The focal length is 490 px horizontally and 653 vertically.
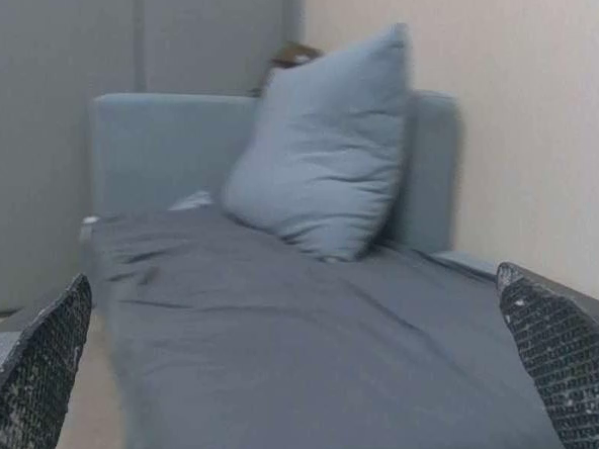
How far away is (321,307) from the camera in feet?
2.302

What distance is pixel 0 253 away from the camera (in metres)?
1.504

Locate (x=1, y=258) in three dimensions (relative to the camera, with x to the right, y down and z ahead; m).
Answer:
(-0.962, 0.080, 1.507)

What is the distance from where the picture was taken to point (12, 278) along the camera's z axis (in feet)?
5.008

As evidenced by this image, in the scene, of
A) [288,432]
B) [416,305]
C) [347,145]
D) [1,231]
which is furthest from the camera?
[1,231]

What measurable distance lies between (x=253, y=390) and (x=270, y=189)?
26.02 inches

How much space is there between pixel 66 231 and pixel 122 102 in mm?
392

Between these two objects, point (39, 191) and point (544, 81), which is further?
point (39, 191)

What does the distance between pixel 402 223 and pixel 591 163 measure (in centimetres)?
36.0

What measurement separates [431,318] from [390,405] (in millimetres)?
254

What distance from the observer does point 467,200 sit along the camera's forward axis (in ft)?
3.545

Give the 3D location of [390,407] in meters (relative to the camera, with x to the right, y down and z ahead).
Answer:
(0.083, 0.128, 0.460)

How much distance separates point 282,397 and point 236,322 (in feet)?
0.589

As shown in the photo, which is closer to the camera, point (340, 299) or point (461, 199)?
point (340, 299)

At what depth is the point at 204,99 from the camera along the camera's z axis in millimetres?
1586

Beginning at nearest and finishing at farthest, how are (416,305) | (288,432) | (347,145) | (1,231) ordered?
(288,432)
(416,305)
(347,145)
(1,231)

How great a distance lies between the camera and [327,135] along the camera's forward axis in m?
1.105

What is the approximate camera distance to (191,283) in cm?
76.4

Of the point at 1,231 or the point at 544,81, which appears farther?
the point at 1,231

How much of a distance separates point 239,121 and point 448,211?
2.530ft

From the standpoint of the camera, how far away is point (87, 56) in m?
1.588

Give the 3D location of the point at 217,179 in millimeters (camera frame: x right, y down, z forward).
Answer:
(-271, -109, 1608)

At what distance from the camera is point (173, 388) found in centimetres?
47.4
